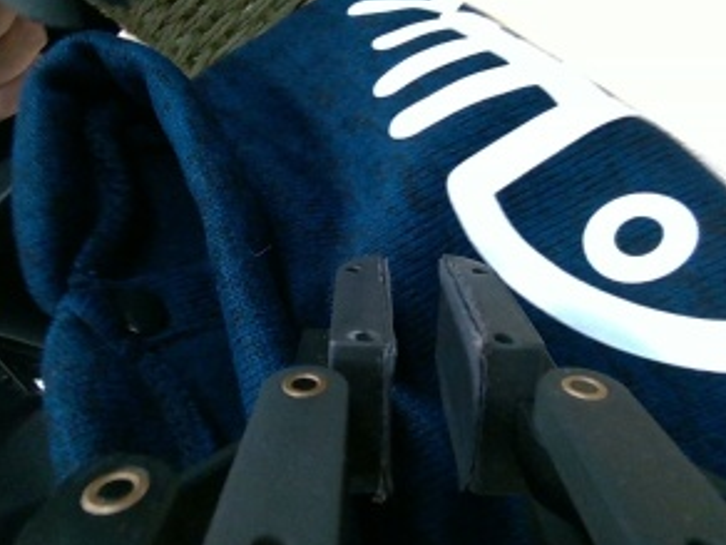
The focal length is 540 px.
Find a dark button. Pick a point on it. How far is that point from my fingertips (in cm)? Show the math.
Where the fingertips would meet: pixel (400, 290), depth ~ 11.2 cm
Dark button: pixel (140, 304), depth ~ 16.6 cm
Ahead = object depth - fingertip depth = 16.6 - 11.2 = 5.4 cm
Right of the fingertips ~ -7.6 cm
Down from the fingertips ~ 0.8 cm
Total distance = sqrt(ahead**2 + right**2 + down**2) = sqrt(5.4**2 + (-7.6)**2 + 0.8**2) = 9.4 cm
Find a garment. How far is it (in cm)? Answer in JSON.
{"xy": [513, 160], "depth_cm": 13.9}
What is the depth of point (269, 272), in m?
0.149
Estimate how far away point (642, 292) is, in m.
0.107
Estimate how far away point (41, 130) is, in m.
0.166
